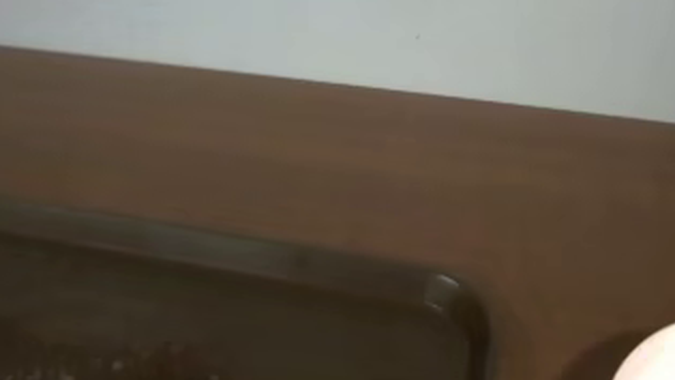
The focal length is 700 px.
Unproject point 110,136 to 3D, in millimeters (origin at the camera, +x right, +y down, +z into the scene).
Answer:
(-166, -40, 538)

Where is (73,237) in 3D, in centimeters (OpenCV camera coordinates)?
(-15.1, 2.7, 42.4)

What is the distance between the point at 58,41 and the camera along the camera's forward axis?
0.692 meters

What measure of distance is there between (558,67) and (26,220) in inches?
16.63

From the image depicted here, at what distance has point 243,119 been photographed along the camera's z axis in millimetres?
568

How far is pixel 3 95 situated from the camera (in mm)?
602

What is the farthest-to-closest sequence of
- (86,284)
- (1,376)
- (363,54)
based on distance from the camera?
(363,54)
(86,284)
(1,376)

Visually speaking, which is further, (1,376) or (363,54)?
(363,54)

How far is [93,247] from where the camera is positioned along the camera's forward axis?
1.361 ft

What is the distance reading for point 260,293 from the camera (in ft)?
1.243

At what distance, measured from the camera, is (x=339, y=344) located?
34.5 centimetres

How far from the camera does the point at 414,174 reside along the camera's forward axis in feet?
1.620

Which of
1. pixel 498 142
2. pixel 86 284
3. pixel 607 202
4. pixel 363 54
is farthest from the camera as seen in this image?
pixel 363 54

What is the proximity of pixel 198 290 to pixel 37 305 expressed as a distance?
0.258 feet

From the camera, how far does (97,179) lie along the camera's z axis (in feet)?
1.590

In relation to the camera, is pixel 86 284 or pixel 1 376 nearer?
pixel 1 376

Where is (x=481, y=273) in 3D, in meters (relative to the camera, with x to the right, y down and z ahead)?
(0.083, 0.048, 0.395)

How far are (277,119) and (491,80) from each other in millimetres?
192

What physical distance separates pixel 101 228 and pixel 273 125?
0.174 meters

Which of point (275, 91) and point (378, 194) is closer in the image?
point (378, 194)

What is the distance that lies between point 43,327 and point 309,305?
129 mm

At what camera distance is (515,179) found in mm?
489

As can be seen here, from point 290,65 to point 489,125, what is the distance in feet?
0.645
